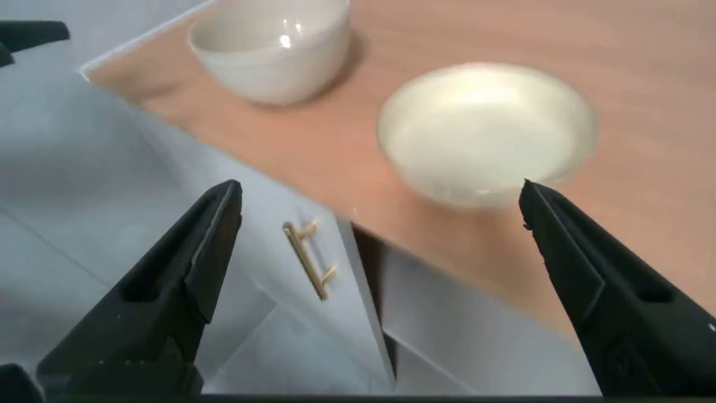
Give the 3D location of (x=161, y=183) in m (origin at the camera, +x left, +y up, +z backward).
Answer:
(0.325, 0.028, -0.608)

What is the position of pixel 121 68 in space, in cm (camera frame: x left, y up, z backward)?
(30.3, 16.9, -46.9)

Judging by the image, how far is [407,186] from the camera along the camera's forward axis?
254 millimetres

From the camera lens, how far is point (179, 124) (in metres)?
0.356

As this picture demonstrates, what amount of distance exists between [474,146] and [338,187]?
109 mm

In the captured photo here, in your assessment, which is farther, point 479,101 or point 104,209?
point 104,209

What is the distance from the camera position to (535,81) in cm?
28.3

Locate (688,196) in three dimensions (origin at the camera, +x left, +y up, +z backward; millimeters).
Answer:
(-206, 2, -227)

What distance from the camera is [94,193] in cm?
54.2

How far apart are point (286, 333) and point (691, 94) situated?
0.951m

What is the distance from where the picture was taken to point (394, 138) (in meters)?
0.284

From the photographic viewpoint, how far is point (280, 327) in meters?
1.012

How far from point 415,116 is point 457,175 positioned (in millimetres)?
71

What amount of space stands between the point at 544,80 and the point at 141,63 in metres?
0.476

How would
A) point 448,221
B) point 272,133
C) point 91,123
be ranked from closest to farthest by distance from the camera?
point 448,221 < point 272,133 < point 91,123

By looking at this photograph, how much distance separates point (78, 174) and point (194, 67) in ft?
0.803

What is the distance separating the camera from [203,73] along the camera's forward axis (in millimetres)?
431

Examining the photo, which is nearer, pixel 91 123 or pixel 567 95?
pixel 567 95

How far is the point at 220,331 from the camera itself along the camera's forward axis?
923 mm

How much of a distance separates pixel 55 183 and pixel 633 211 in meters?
0.650

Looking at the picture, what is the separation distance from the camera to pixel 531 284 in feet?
0.647

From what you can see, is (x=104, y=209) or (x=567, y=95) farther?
(x=104, y=209)

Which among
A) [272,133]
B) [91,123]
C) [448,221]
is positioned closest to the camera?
[448,221]
